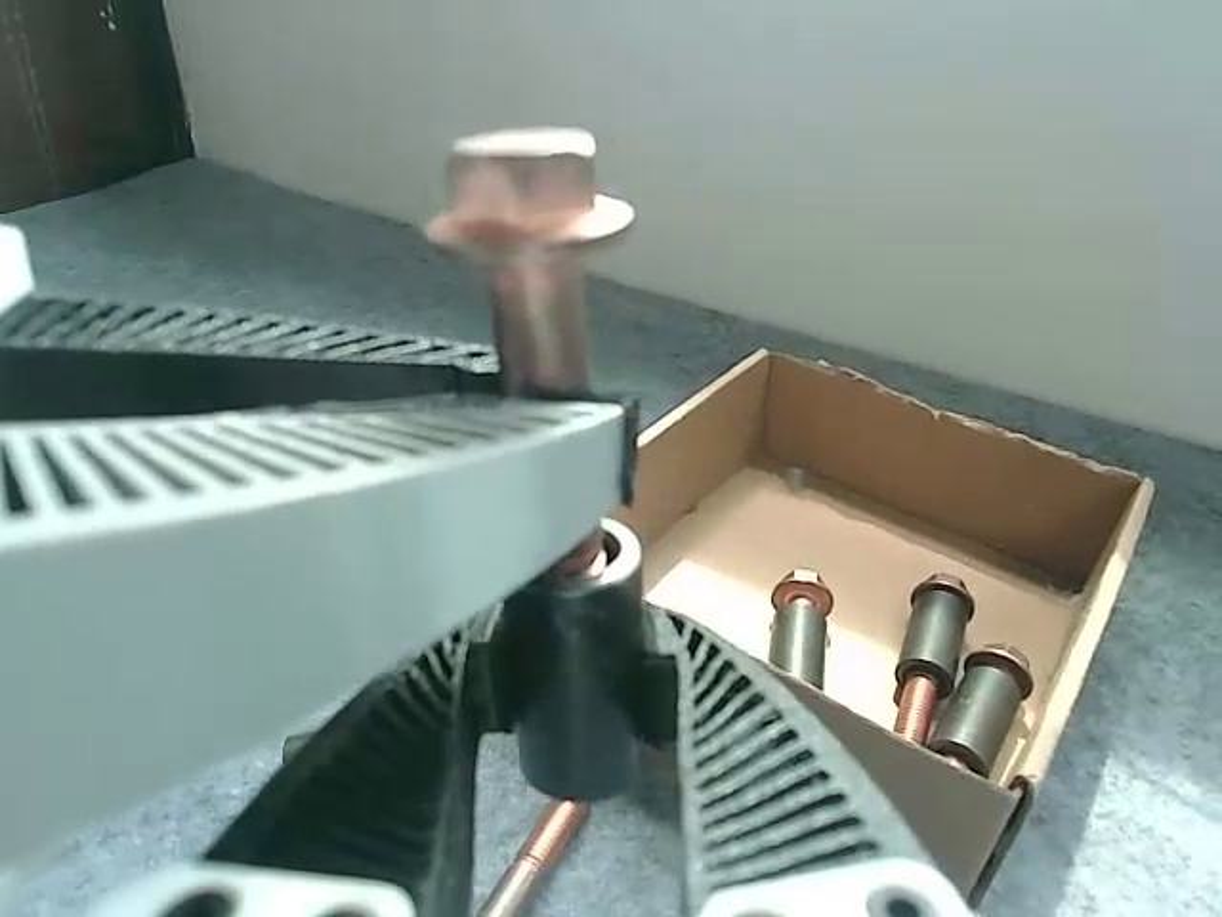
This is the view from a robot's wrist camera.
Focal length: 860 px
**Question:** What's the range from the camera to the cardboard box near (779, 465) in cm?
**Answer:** About 37.3 cm from the camera.

